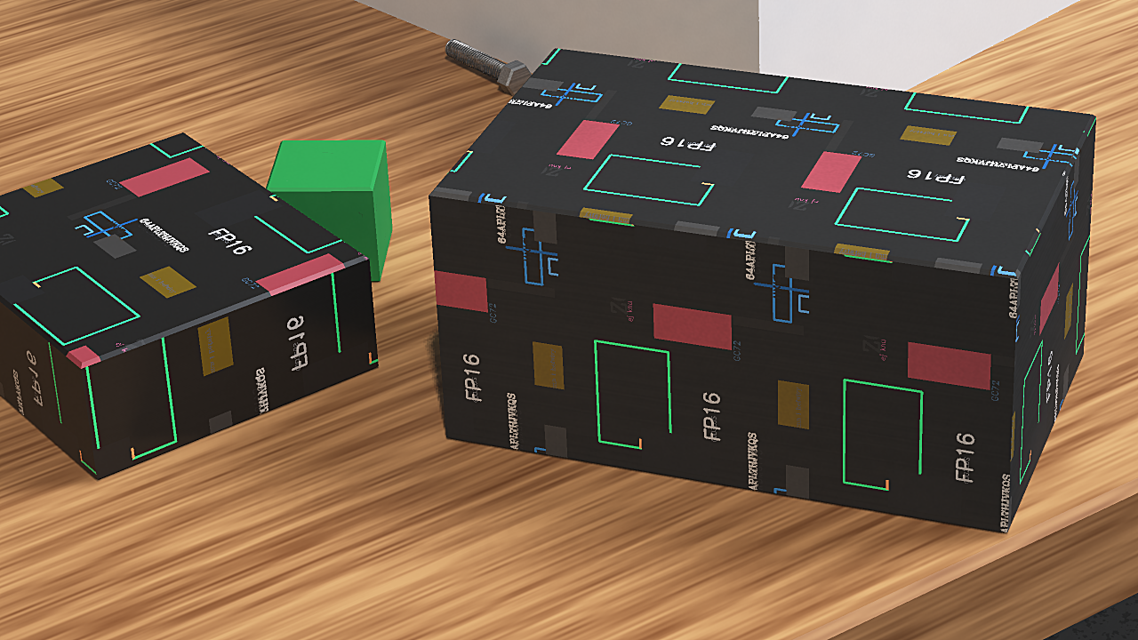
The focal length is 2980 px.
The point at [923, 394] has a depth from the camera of 0.586 meters.
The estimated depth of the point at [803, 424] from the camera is 0.600 meters.
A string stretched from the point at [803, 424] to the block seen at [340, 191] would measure 0.139 meters.
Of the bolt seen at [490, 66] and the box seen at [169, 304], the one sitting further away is the bolt.
